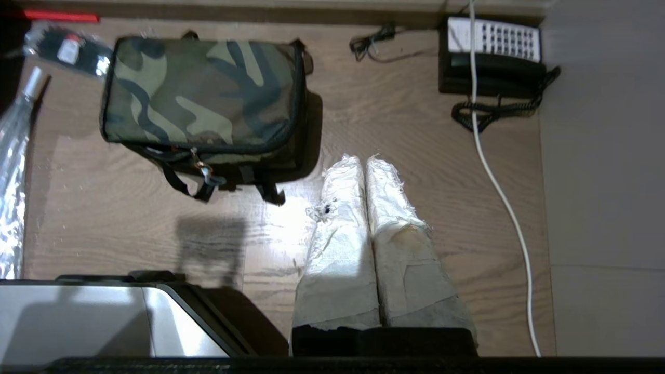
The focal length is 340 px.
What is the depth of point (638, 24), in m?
0.48
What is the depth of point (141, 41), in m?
0.56
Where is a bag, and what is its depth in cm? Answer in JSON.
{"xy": [204, 103], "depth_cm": 54.6}
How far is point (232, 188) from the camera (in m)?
0.70
